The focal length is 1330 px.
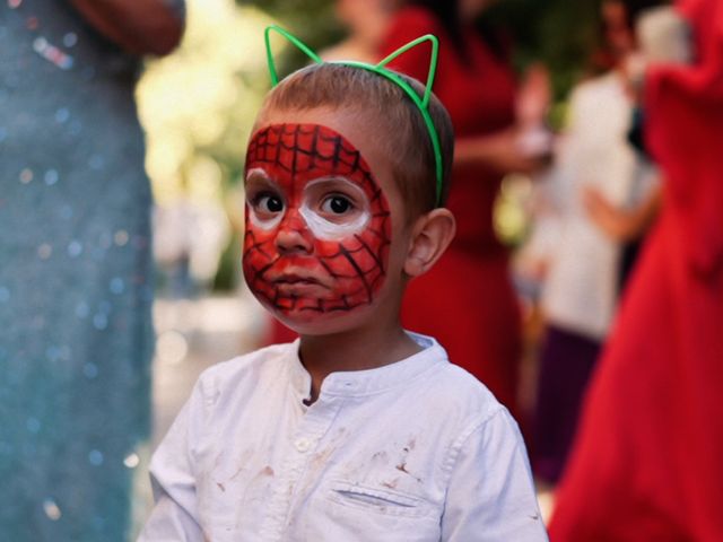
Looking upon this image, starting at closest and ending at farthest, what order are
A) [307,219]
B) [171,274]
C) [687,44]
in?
[307,219] → [687,44] → [171,274]

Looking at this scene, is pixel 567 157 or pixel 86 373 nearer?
pixel 86 373

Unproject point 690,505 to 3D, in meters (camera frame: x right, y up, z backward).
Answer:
(0.93, -0.66, -3.75)

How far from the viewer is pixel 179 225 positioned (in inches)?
479

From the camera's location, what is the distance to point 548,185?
7.12 meters

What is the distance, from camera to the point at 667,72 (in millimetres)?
3656

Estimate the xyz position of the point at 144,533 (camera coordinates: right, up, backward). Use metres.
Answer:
(-0.34, -0.41, -2.07)

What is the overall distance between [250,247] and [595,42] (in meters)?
3.56

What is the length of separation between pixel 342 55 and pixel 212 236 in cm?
1032

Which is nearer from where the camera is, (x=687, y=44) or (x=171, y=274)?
(x=687, y=44)

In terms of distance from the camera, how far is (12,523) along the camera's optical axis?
2631 mm

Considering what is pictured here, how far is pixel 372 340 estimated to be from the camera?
78.0 inches

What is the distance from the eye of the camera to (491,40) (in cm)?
436

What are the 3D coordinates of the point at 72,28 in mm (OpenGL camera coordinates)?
(-581, 488, -2678)

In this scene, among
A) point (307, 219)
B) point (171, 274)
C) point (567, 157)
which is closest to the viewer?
point (307, 219)

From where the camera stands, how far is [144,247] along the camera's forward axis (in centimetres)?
284

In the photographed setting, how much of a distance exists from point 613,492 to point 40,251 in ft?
6.27

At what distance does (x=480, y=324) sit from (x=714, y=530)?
38.1 inches

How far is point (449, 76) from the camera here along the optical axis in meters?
4.05

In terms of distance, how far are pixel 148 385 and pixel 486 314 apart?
1.59 m

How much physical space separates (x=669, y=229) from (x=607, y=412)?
562 millimetres

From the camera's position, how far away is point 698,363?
3.73 meters
